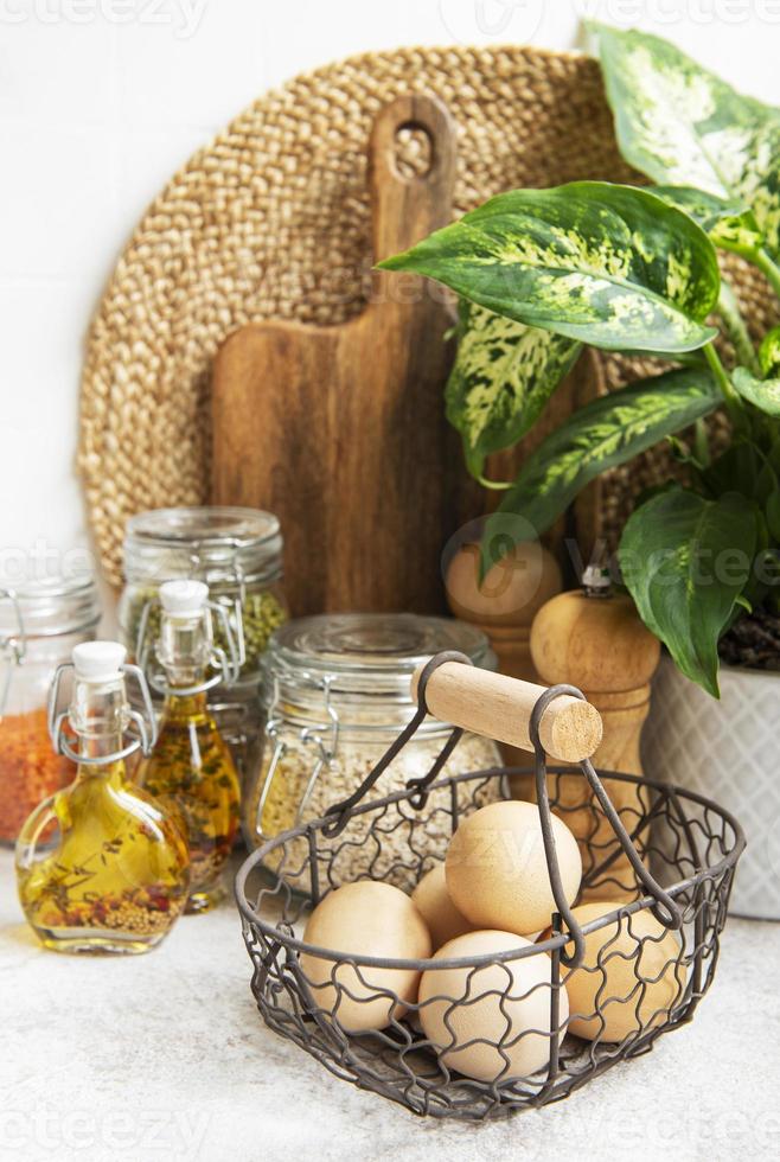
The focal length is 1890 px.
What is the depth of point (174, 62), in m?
0.893
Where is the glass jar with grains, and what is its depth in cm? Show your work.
Location: (355, 730)
Edges: (295, 887), (397, 614)
Span in pixels = sqrt((397 - 295)^2 + (887 - 614)^2) = 291 px
Real span ≈ 12.4 cm
Depth = focal length * real span / span in pixels = 1890 * 12.4 / 291 = 80.5 cm
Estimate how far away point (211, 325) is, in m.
0.914
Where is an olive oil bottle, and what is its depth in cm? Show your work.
Location: (193, 740)
Edges: (179, 581), (208, 908)
Span in pixels = sqrt((208 - 179)^2 + (908 - 581)^2) = 328 px
Real span ≈ 14.3 cm
Depth = focal length * real span / span in pixels = 1890 * 14.3 / 328 = 82.4 cm
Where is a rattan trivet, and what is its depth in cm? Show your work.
Location: (302, 247)
Edges: (84, 413), (582, 57)
Span in pixels = sqrt((582 - 84)^2 + (413 - 57)^2) = 612 px
Real span ≈ 29.6 cm
Depth = focal length * real span / span in pixels = 1890 * 29.6 / 612 = 91.4 cm
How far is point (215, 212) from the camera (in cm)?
90.2
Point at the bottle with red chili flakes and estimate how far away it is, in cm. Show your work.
Location: (102, 822)
Edges: (100, 642), (102, 952)
Span in pixels = sqrt((102 - 100)^2 + (952 - 642)^2) = 310 px
Real span ≈ 12.7 cm
Depth = focal length * real span / span in pixels = 1890 * 12.7 / 310 = 77.4 cm
